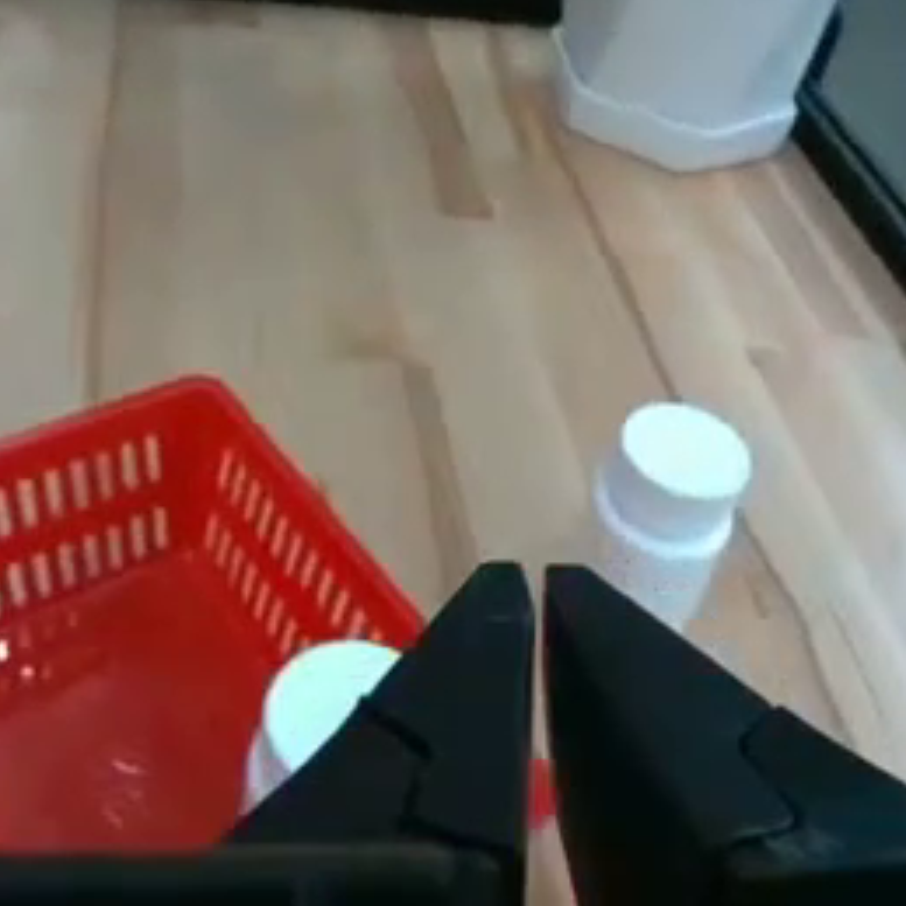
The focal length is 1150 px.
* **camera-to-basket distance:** 12 inches
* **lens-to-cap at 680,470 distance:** 12 inches
